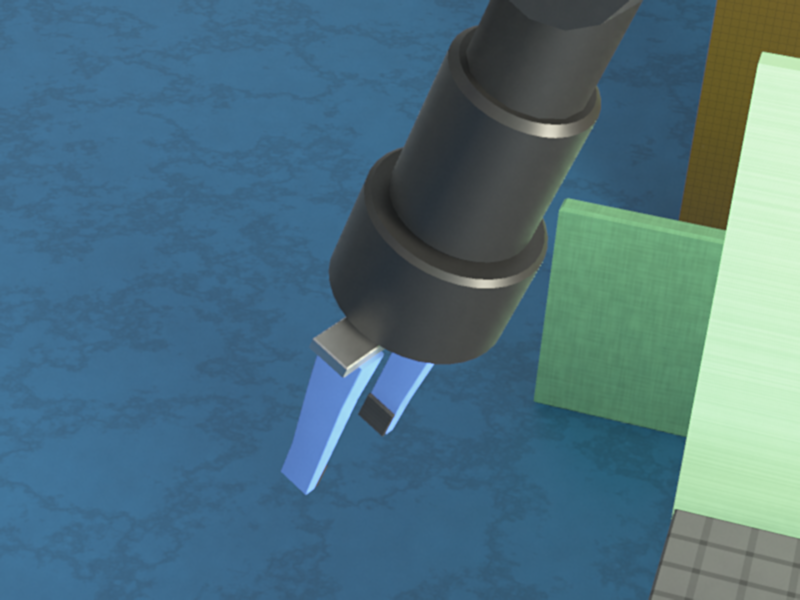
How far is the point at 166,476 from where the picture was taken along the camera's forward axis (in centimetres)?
220.4

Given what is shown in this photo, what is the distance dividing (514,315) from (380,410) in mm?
1816

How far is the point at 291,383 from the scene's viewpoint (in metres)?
2.40

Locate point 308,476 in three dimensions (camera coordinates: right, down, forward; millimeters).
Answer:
(-38, 73, 739)

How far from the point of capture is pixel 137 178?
9.367 ft

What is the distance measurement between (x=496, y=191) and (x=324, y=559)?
59.69 inches

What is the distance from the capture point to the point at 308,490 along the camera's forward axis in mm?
746

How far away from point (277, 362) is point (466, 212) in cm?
182.2

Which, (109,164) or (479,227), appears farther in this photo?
(109,164)

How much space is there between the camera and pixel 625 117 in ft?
10.43

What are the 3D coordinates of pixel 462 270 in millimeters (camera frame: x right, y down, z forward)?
(22, -11, 644)

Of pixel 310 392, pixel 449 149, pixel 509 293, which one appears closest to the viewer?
pixel 449 149

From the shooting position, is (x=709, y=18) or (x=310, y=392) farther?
(x=709, y=18)

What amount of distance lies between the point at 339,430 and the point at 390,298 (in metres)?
0.08

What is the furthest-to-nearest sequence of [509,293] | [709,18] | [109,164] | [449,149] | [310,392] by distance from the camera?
[709,18], [109,164], [310,392], [509,293], [449,149]

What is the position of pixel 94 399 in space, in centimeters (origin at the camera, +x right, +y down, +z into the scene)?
(-39.7, 12.9, 233.2)

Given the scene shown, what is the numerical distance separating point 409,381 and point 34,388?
1.66 metres

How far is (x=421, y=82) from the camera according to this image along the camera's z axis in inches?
127.67

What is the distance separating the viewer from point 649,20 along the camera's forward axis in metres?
3.57

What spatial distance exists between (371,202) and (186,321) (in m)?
1.88

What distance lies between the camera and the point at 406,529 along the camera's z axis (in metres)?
2.15

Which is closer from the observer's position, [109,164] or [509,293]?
[509,293]

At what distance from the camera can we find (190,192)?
2828mm
